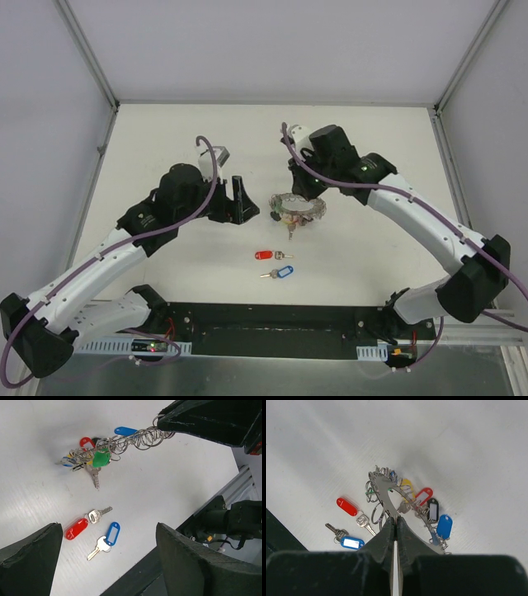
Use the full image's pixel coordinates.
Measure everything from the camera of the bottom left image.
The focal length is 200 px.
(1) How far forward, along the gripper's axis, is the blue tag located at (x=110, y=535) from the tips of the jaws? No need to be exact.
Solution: 4in
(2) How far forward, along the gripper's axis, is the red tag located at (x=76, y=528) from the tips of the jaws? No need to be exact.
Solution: 4in
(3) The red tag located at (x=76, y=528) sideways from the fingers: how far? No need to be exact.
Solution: 2in to the left
